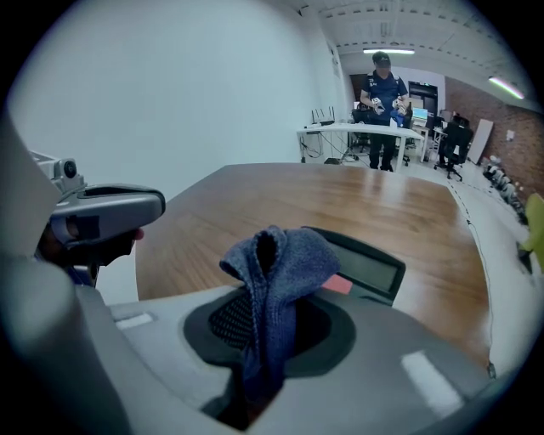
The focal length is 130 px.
What distance is the spot at column 212, row 308 from the camera at (centimetres)? Round it. Answer in JSON. -> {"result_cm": 6}
What distance is the spot at column 332, row 319 from the camera at (centimetres)? Round it. Answer in JSON. -> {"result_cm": 5}
What distance is the spot at column 242, row 295 from the camera at (centimetres)? Round it. Answer in JSON. -> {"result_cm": 8}
